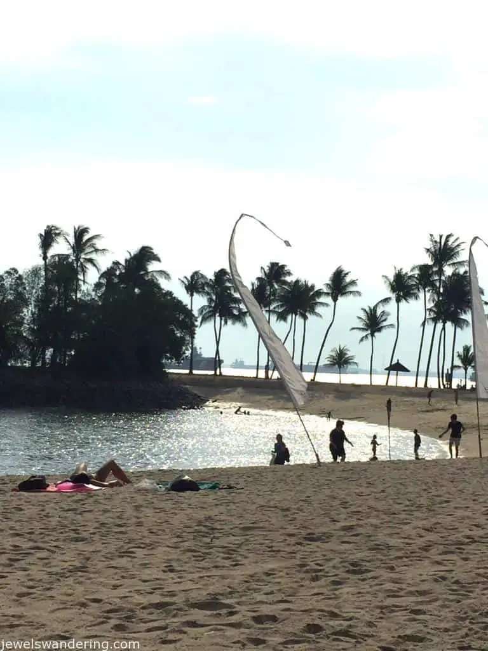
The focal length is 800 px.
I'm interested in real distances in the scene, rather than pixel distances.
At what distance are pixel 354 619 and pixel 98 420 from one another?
55.0m

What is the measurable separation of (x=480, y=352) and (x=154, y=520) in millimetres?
10144

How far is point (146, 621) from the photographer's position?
5660 millimetres

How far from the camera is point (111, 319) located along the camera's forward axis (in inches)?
3051

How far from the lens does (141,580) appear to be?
22.9 feet

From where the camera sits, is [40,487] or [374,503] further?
[40,487]

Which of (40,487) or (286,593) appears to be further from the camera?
(40,487)

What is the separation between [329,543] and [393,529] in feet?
3.30

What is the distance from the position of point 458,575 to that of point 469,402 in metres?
52.8

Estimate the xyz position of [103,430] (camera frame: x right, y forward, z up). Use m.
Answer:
(-8.87, 50.19, -6.63)

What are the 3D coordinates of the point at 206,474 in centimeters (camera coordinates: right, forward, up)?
(-78, 1670, -313)

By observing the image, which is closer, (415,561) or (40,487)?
(415,561)

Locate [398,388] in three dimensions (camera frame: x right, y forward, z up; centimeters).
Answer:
(1305, 6744, -535)

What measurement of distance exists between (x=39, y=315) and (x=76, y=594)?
72.4 m

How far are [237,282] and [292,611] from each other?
8.81 m

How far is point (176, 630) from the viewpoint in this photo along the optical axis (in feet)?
17.9

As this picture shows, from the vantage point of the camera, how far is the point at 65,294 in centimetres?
7662

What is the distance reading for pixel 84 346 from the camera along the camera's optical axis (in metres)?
78.4

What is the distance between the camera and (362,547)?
818 cm

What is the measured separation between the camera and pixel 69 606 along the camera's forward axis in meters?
6.05

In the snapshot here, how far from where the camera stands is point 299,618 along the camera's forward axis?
569 cm

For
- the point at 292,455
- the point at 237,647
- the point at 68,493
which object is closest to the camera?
the point at 237,647

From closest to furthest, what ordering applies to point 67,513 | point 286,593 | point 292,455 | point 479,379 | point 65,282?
1. point 286,593
2. point 67,513
3. point 479,379
4. point 292,455
5. point 65,282
